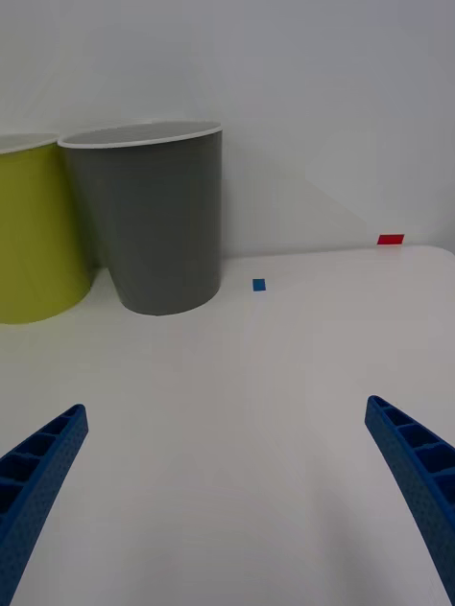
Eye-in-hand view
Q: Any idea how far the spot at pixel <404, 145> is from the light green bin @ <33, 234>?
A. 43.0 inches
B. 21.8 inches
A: B
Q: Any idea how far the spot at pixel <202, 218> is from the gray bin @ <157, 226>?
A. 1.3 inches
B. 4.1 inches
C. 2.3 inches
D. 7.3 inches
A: C
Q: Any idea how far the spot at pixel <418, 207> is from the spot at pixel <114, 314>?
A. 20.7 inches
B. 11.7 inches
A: A
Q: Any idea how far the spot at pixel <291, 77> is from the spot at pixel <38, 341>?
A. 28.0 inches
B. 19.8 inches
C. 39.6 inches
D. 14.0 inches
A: B
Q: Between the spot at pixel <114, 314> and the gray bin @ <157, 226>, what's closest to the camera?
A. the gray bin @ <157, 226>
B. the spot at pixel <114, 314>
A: A
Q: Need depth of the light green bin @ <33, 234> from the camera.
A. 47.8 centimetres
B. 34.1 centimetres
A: A
